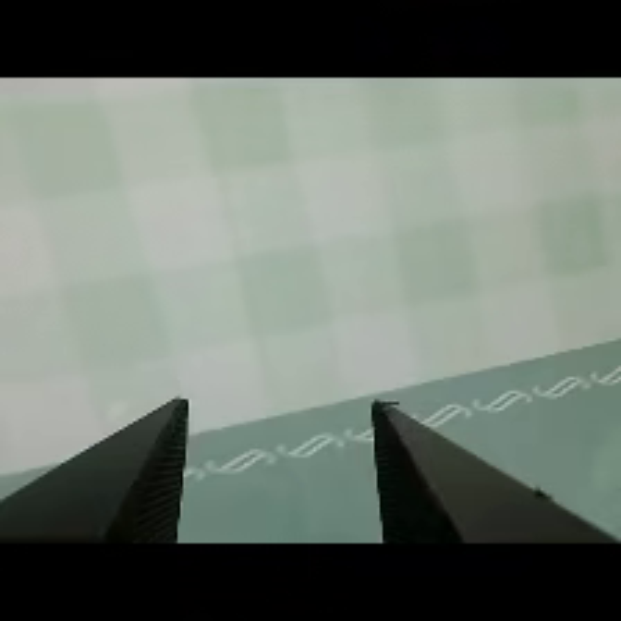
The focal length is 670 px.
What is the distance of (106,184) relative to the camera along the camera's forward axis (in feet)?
0.964

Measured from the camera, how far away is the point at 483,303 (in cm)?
33.9

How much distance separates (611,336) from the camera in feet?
1.175

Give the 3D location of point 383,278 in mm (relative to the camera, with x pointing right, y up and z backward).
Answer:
(46, 21, -326)

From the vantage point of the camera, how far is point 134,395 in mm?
304

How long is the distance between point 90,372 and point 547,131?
255mm

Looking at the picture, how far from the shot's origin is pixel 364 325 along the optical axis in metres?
0.326

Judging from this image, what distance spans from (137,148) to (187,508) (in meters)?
0.168

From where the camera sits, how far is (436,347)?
1.101ft

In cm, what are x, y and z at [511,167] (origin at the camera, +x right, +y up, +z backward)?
(11.3, 7.8, -33.8)

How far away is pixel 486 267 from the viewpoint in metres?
0.338

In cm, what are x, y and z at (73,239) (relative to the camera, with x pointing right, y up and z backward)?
(-9.5, 3.6, -29.2)

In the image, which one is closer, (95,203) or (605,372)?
(95,203)

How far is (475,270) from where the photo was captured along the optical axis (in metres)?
0.337

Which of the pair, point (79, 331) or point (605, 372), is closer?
point (79, 331)

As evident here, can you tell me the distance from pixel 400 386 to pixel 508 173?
0.398ft

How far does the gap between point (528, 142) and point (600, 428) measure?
0.518 ft

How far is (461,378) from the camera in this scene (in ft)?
1.116

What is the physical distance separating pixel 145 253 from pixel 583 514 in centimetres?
27.1

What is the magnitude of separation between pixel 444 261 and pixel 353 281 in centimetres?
4.9
